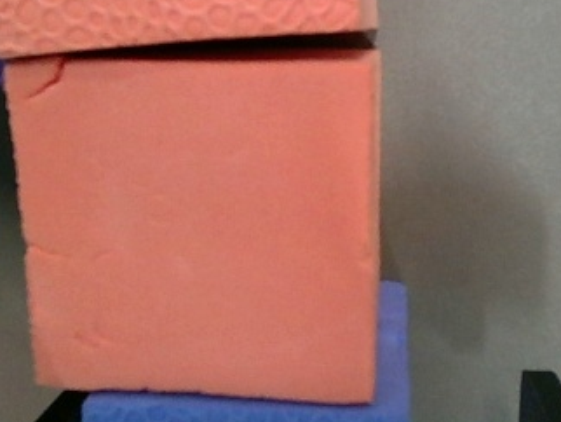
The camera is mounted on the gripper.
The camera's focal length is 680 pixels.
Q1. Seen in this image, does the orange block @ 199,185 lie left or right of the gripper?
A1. Left

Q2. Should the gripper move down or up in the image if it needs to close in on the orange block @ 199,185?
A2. Up

